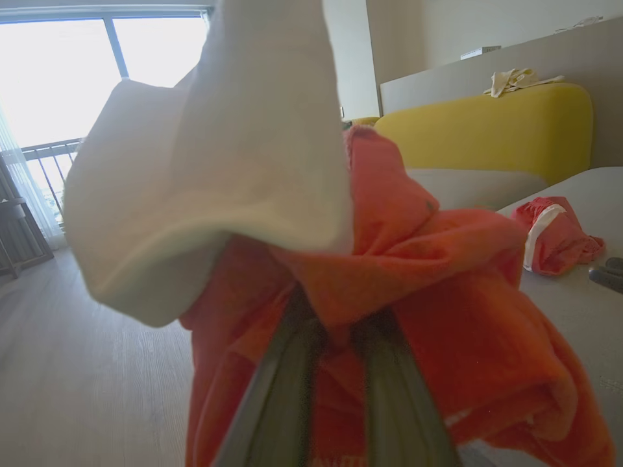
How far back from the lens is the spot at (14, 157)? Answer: 254 cm.
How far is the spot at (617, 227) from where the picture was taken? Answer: 52 cm.
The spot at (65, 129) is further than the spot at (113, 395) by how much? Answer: 184 cm.
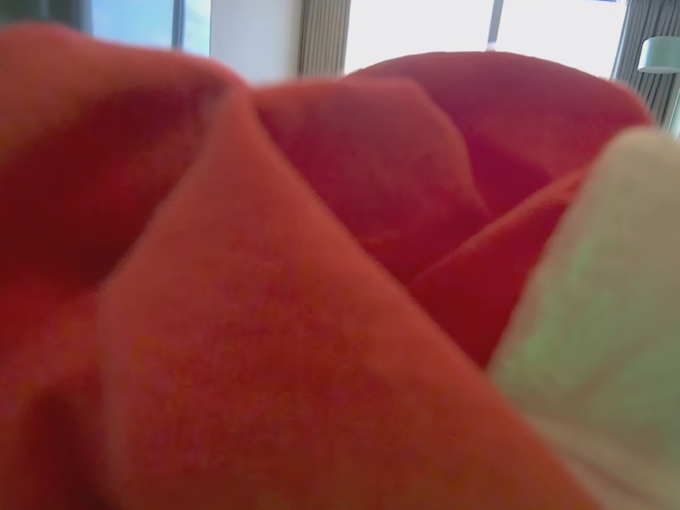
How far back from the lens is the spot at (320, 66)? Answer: 316 cm.
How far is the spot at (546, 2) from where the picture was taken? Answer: 296 cm.
